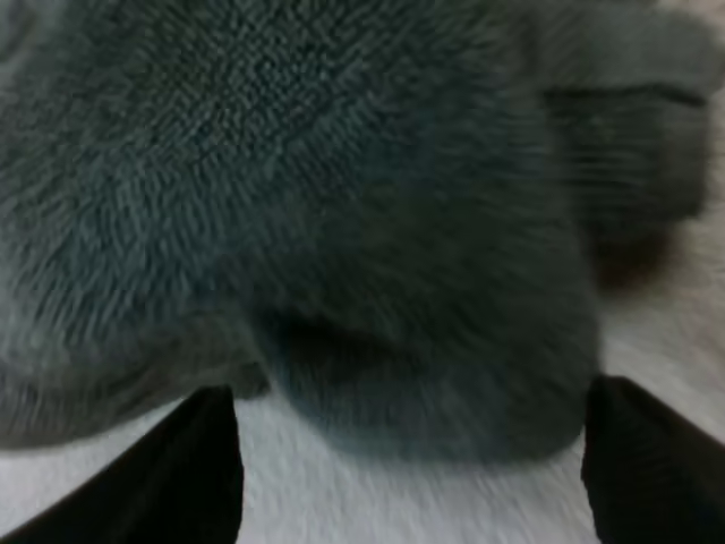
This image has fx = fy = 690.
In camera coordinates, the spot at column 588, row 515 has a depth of 15.3 cm.
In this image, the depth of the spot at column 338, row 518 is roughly 19.9 cm.
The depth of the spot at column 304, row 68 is 10.3 cm.
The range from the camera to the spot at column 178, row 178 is 11.1 cm.
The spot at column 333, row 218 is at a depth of 10.6 cm.
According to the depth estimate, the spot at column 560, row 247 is 10.5 cm from the camera.
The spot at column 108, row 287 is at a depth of 11.5 cm.
